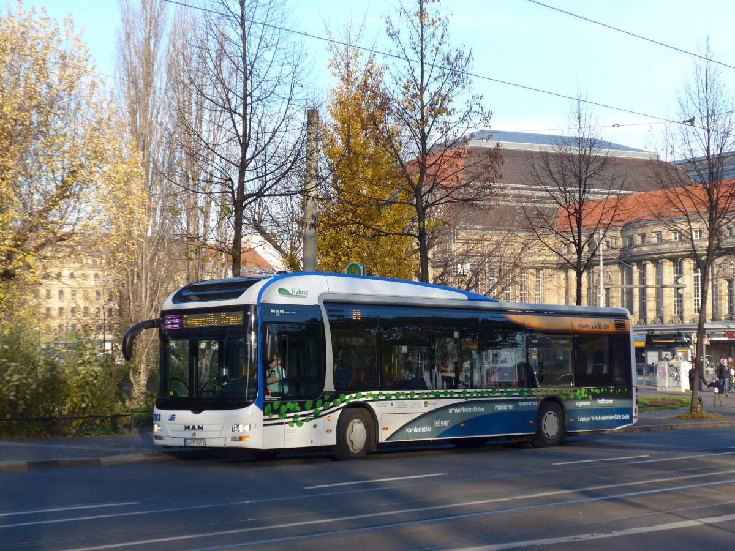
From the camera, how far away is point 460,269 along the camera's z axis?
35.2m

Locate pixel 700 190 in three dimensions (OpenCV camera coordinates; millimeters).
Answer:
(10695, -2726, 27609)

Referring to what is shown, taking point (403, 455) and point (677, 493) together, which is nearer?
point (677, 493)

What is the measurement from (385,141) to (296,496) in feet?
40.1

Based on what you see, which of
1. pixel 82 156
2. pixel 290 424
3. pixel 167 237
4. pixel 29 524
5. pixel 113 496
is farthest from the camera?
pixel 167 237

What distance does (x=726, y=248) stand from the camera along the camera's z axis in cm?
2900

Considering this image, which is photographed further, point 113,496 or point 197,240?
point 197,240

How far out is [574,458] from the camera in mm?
16188

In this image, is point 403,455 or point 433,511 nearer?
point 433,511

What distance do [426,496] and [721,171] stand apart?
19.8 metres

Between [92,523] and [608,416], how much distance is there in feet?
47.1

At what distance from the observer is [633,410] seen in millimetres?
20797

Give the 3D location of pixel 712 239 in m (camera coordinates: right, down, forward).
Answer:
(11.09, -1.15, 27.67)

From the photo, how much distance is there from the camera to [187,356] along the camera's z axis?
14750 millimetres

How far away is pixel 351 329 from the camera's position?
15859 millimetres

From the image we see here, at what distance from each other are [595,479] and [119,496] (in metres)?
6.76

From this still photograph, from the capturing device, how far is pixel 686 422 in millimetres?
25688

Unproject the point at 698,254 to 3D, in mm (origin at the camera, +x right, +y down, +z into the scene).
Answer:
(11569, -738, 30031)

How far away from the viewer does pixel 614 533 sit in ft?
27.6

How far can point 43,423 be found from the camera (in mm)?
18594

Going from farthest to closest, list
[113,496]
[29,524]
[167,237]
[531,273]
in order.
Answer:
[531,273]
[167,237]
[113,496]
[29,524]

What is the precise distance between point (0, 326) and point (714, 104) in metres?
21.2

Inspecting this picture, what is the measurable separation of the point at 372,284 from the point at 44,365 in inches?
307
